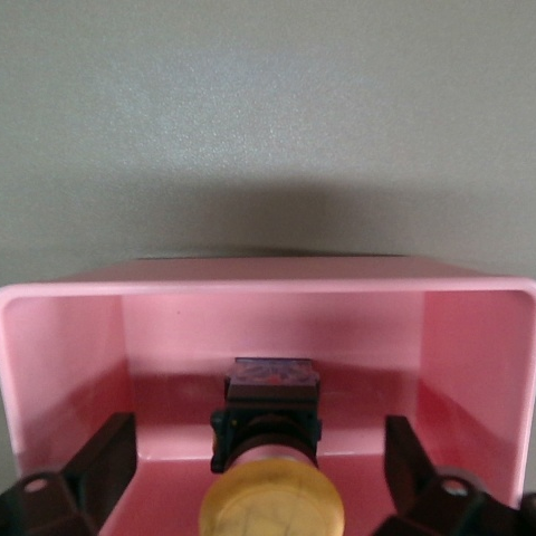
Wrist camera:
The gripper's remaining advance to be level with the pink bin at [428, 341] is 1.9 cm.
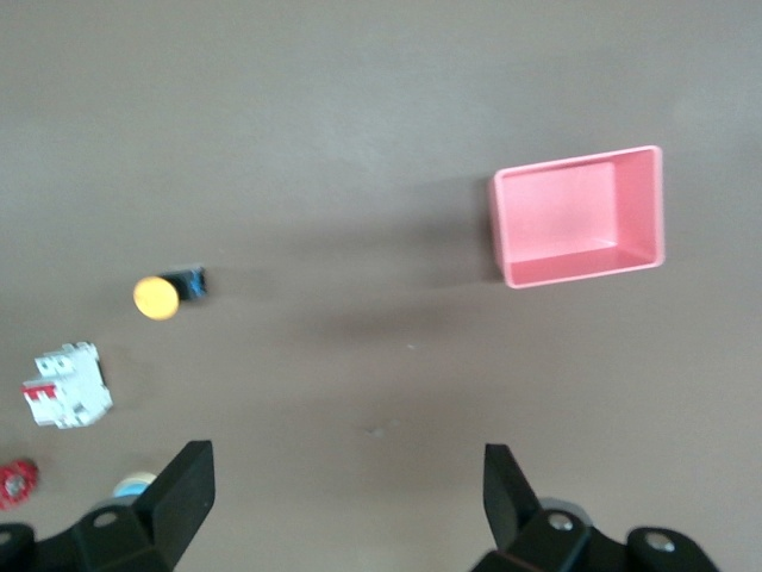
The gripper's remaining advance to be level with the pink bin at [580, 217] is 32.7 cm.
